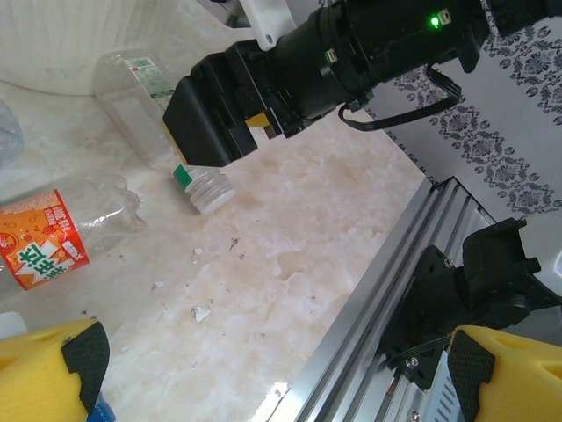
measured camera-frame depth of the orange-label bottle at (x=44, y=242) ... 20.9cm
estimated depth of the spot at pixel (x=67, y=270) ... 23.2cm
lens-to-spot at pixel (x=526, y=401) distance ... 6.8cm
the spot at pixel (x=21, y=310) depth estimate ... 23.2cm
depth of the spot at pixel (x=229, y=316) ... 30.3cm
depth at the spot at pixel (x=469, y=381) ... 8.6cm
